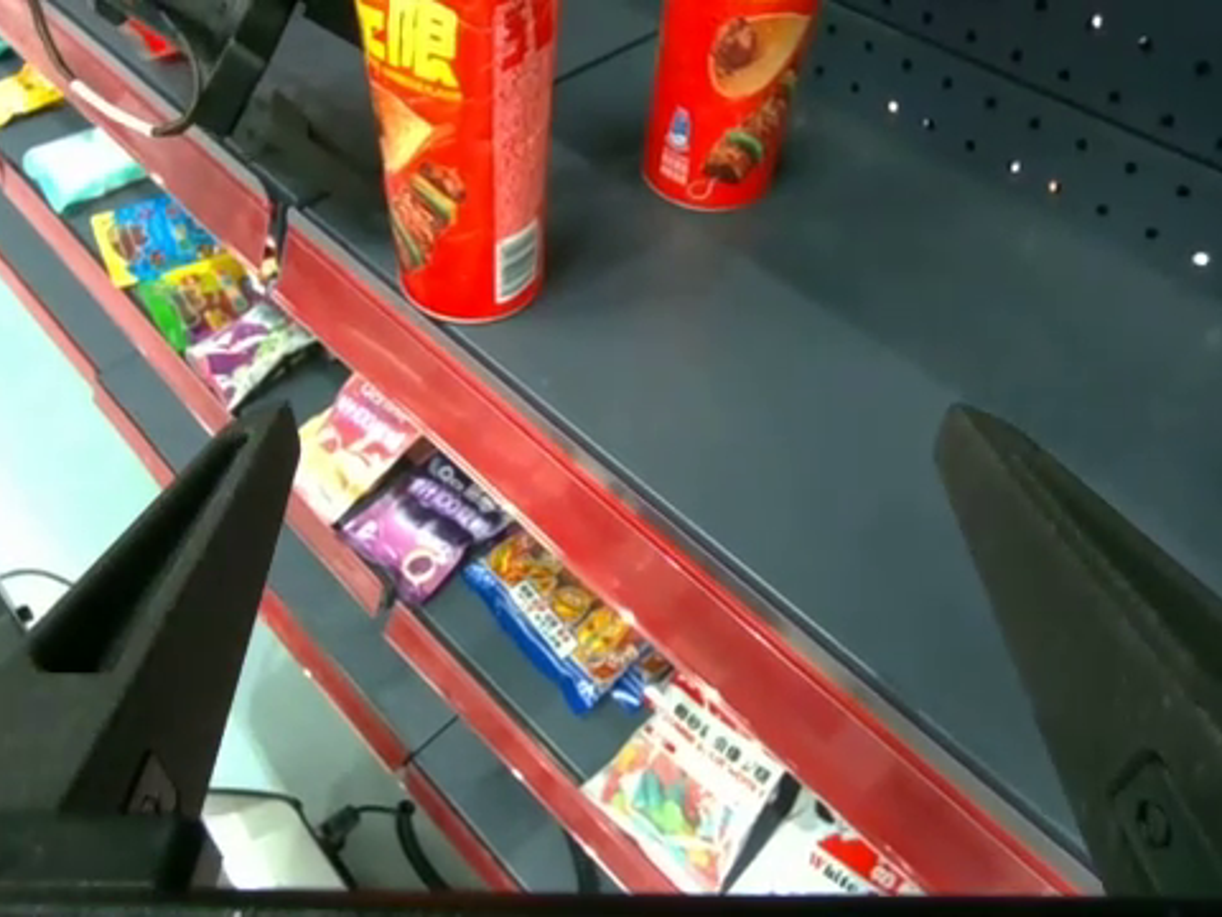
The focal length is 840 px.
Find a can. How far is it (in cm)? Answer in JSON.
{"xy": [459, 52], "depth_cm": 26.7}
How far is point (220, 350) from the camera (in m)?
0.896
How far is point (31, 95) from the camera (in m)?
1.160
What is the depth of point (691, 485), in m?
0.320
